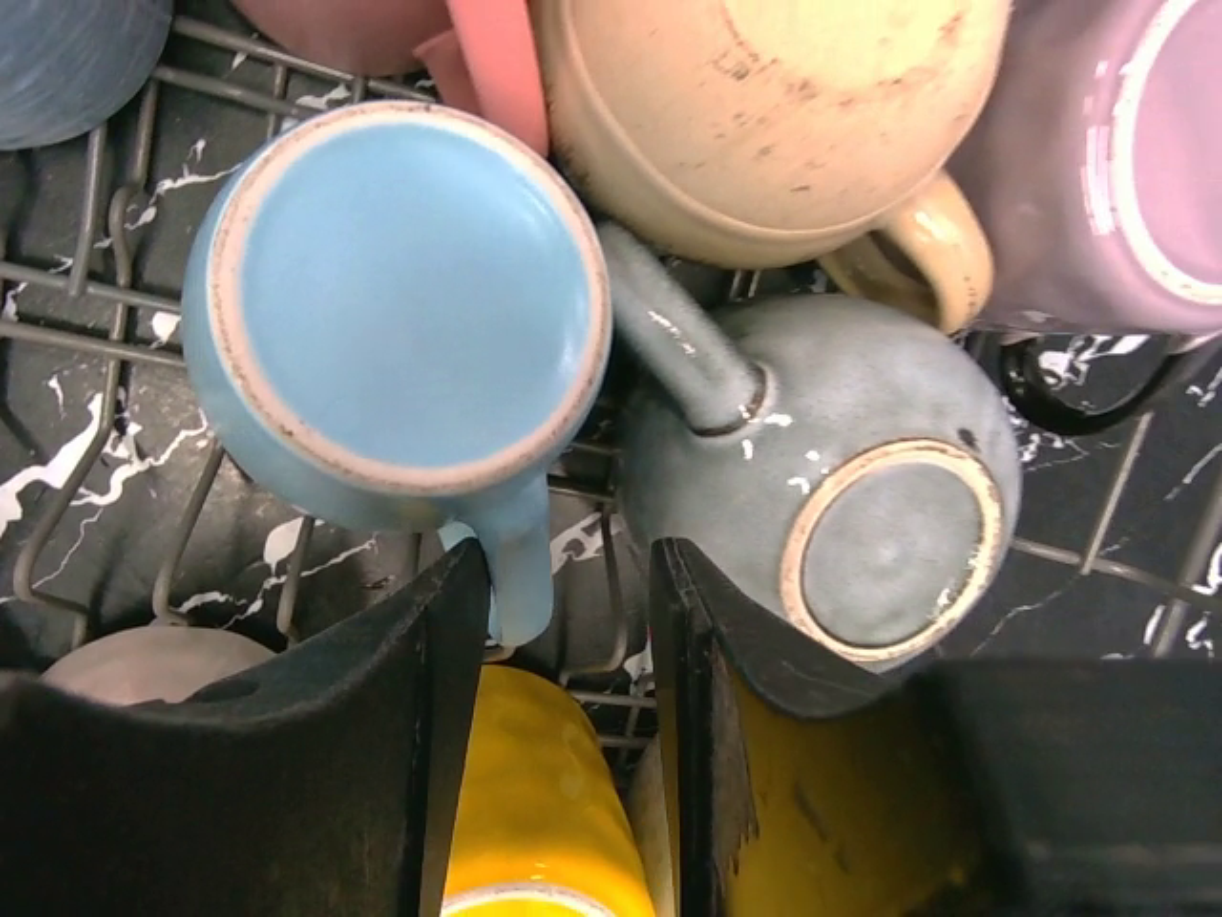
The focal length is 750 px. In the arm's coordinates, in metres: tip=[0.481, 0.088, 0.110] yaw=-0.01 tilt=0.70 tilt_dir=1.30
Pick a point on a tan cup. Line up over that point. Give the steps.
Tan cup: pixel (757, 134)
Spot straight below the gripper: (517, 461)
Gap right in the image ≈ 0.033 m
Gap up in the image ≈ 0.077 m
Image right, in the arm's axes = (cos(yaw), sin(yaw)) = (cos(-0.01), sin(-0.01)) = (1.000, -0.010)
Image up, in the arm's axes = (-sin(yaw), cos(yaw)) = (0.010, 1.000)
Move = gap right · image right + gap up · image up = 0.033 · (1.000, -0.010) + 0.077 · (0.010, 1.000) = (0.034, 0.077) m
Target = tip + move = (0.481, 0.088) + (0.034, 0.077) = (0.515, 0.165) m
Distance to move = √(0.034² + 0.077²) = 0.084 m
Already lined up (within 0.02 m)? 0.084 ≥ 0.02, so no
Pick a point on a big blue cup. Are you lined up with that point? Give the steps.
Big blue cup: pixel (396, 306)
Spot straight below the gripper: (517, 461)
Gap right in the image ≈ -0.030 m
Gap up in the image ≈ 0.047 m
Image right, in the arm's axes = (cos(yaw), sin(yaw)) = (cos(-0.01), sin(-0.01)) = (1.000, -0.010)
Image up, in the arm's axes = (-sin(yaw), cos(yaw)) = (0.010, 1.000)
Move = gap right · image right + gap up · image up = -0.030 · (1.000, -0.010) + 0.047 · (0.010, 1.000) = (-0.030, 0.047) m
Target = tip + move = (0.481, 0.088) + (-0.030, 0.047) = (0.451, 0.135) m
Distance to move = √((-0.030)² + 0.047²) = 0.056 m
Lined up (within 0.02 m)? 0.056 ≥ 0.02, so no
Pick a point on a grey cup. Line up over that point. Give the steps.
Grey cup: pixel (821, 440)
Spot straight below the gripper: (517, 461)
Gap right in the image ≈ 0.050 m
Gap up in the image ≈ 0.021 m
Image right, in the arm's axes = (cos(yaw), sin(yaw)) = (cos(-0.01), sin(-0.01)) = (1.000, -0.010)
Image up, in the arm's axes = (-sin(yaw), cos(yaw)) = (0.010, 1.000)
Move = gap right · image right + gap up · image up = 0.050 · (1.000, -0.010) + 0.021 · (0.010, 1.000) = (0.050, 0.021) m
Target = tip + move = (0.481, 0.088) + (0.050, 0.021) = (0.531, 0.109) m
Distance to move = √(0.050² + 0.021²) = 0.054 m
Already lined up (within 0.02 m)? 0.054 ≥ 0.02, so no
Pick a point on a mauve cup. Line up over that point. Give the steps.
Mauve cup: pixel (1089, 167)
Spot straight below the gripper: (517, 461)
Gap right in the image ≈ 0.106 m
Gap up in the image ≈ 0.076 m
Image right, in the arm's axes = (cos(yaw), sin(yaw)) = (cos(-0.01), sin(-0.01)) = (1.000, -0.010)
Image up, in the arm's axes = (-sin(yaw), cos(yaw)) = (0.010, 1.000)
Move = gap right · image right + gap up · image up = 0.106 · (1.000, -0.010) + 0.076 · (0.010, 1.000) = (0.107, 0.075) m
Target = tip + move = (0.481, 0.088) + (0.107, 0.075) = (0.588, 0.163) m
Distance to move = √(0.107² + 0.075²) = 0.131 m
Already lined up (within 0.02 m)? 0.131 ≥ 0.02, so no
